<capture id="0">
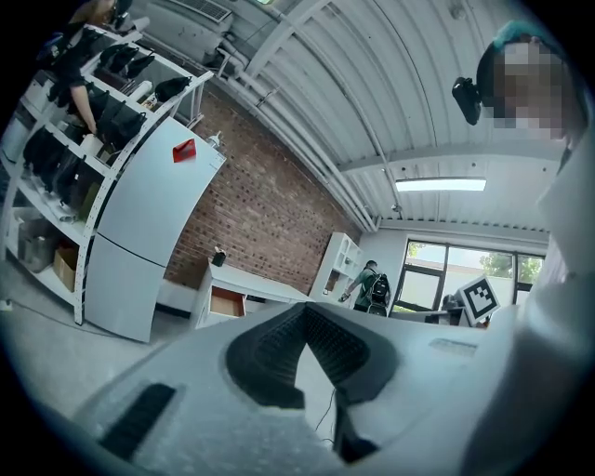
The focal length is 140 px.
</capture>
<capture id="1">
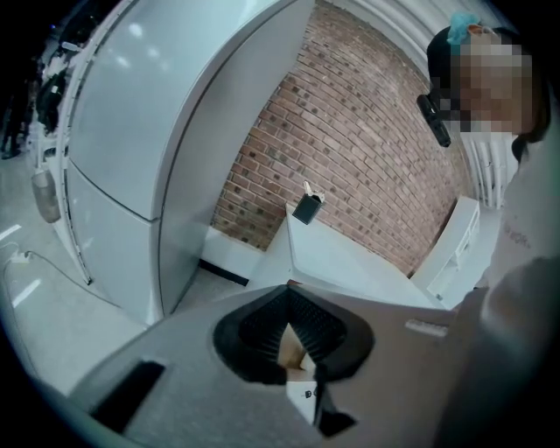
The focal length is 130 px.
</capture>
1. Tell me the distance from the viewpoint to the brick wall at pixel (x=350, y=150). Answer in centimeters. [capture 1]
It's roughly 74 cm from the lens.
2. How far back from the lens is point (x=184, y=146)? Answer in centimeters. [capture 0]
65 cm or so.
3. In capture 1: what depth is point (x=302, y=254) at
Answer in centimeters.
It's about 33 cm away.
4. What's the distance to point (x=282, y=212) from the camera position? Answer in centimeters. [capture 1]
86 cm from the camera.
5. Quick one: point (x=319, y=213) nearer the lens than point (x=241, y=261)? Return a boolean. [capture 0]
false
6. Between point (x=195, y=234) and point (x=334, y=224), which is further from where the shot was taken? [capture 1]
Point (x=334, y=224), it's more distant.
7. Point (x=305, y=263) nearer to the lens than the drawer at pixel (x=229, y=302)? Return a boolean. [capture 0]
false
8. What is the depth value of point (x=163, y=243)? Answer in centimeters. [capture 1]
I'd estimate 28 cm.
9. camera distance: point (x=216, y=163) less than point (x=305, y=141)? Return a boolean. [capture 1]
true
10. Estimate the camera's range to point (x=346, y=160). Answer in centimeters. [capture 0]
The depth is 217 cm.
